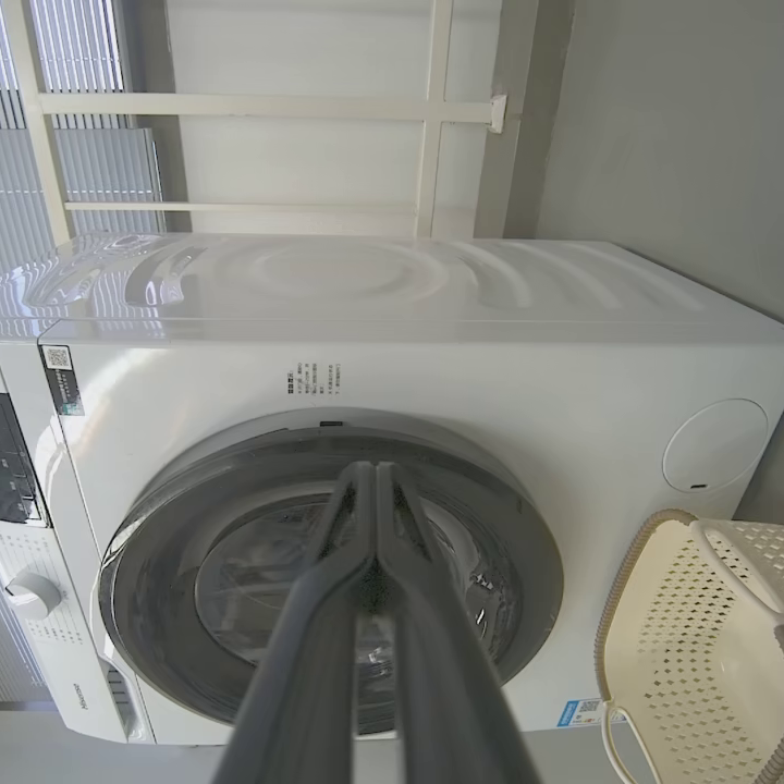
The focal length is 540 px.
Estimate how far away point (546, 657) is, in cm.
65.1
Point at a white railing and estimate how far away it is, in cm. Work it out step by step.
Pixel: (429, 110)
Edge pixels: (26, 122), (502, 122)
Size in pixels = 502 - 26 = 476 px
Physical size ≈ 93.4 cm
Depth = focal length * physical size / size in pixels = 540 * 93.4 / 476 = 106.0 cm
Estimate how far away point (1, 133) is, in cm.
112.0
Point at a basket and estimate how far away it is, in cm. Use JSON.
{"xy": [763, 662], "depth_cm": 56.3}
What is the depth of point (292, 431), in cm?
44.2
